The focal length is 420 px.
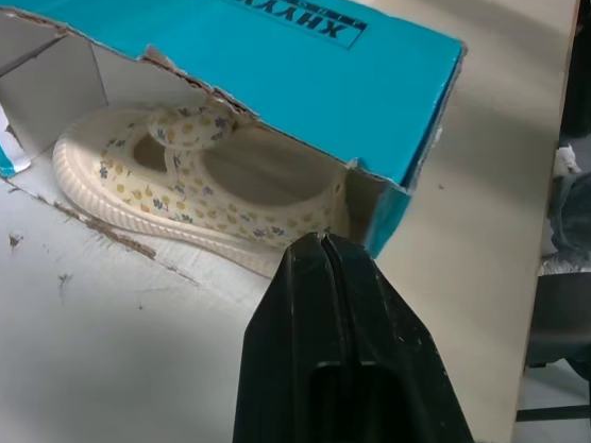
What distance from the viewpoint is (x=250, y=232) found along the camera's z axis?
219 millimetres

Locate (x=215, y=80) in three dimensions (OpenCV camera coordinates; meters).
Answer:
(-0.026, -0.046, 0.136)

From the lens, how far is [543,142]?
1.066 ft

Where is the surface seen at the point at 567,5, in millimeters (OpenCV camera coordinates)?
(299, -239, 465)

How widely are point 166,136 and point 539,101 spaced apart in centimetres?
31.3

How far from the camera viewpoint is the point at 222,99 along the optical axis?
13.3 centimetres

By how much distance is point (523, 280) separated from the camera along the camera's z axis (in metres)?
0.25

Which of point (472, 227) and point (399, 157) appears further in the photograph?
point (472, 227)

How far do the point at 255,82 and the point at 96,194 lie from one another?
0.12 metres

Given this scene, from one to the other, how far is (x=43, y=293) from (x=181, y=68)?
13.9 cm

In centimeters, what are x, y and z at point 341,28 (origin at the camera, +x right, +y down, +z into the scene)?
(1.9, -7.9, 17.0)

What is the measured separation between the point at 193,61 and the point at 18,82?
130 mm

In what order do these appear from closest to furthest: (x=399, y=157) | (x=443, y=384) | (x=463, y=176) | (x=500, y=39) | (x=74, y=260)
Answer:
(x=443, y=384)
(x=399, y=157)
(x=74, y=260)
(x=463, y=176)
(x=500, y=39)

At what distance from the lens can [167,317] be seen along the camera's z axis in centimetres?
20.5

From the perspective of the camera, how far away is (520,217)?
28.0cm

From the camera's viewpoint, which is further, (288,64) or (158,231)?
(158,231)

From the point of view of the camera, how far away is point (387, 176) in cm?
12.2

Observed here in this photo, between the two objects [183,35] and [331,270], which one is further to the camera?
[183,35]

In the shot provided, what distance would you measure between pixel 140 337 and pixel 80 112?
0.14 meters

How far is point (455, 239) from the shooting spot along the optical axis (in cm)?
26.2

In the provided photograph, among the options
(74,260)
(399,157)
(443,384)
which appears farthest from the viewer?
(74,260)

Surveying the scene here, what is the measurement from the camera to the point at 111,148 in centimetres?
22.3
